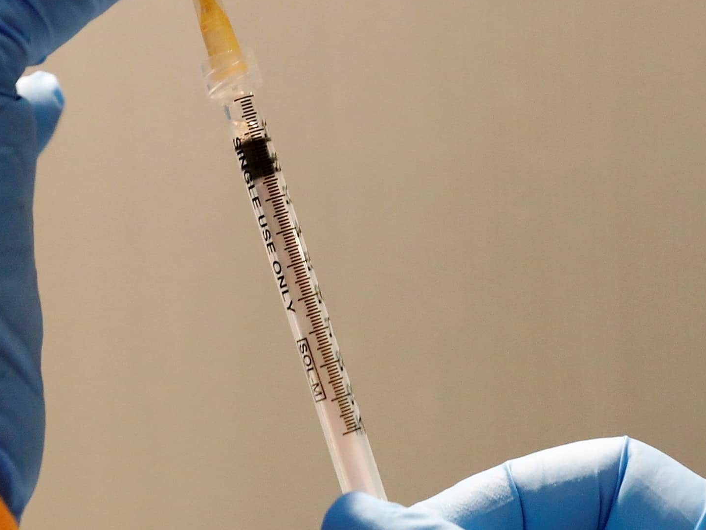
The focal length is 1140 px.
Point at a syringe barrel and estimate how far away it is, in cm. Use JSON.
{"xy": [302, 300], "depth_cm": 18.3}
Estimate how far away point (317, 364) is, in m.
0.182
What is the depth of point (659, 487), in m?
0.178
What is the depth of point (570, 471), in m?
0.184
